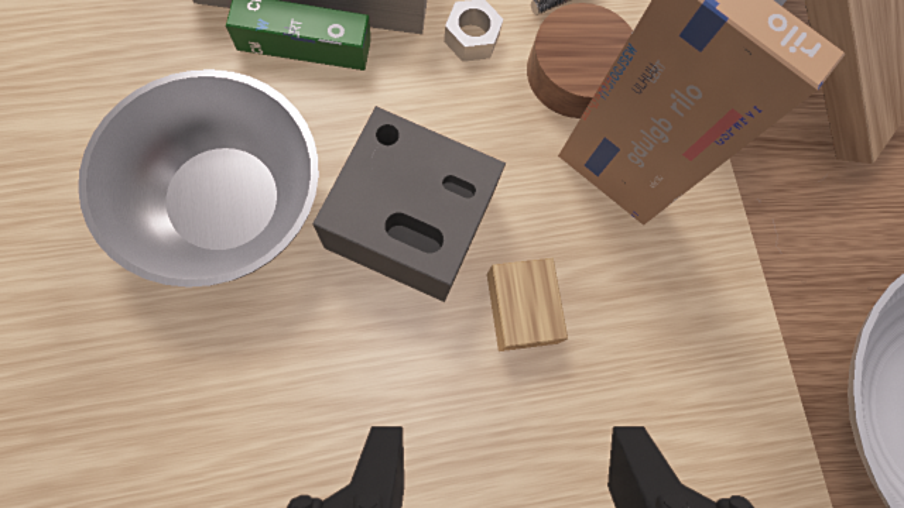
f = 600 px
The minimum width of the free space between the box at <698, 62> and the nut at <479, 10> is 60 mm.
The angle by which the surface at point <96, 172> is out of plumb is 16°.
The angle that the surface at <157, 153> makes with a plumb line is 43°.
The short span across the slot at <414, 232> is 12 mm.
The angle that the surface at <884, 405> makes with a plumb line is 90°.
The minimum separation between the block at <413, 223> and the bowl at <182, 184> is 4 mm.
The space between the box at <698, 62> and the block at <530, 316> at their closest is 49 mm.
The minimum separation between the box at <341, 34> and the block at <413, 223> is 40 mm.
